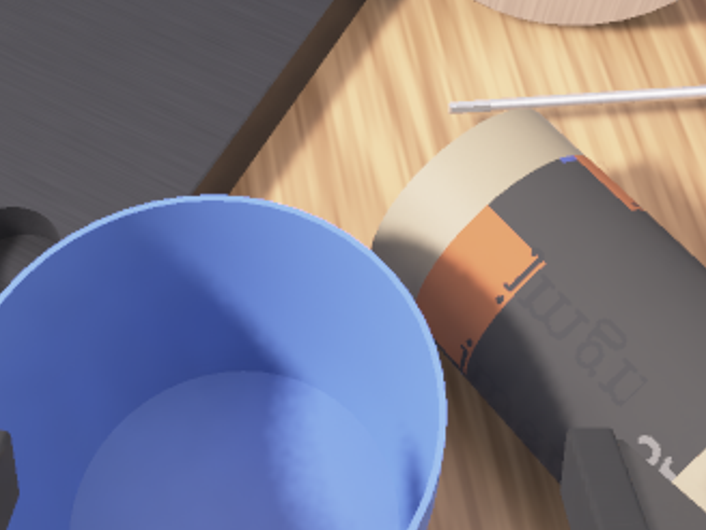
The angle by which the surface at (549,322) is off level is 35°.
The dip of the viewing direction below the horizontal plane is 60°.
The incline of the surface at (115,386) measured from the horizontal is 81°.
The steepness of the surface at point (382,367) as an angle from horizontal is 85°.
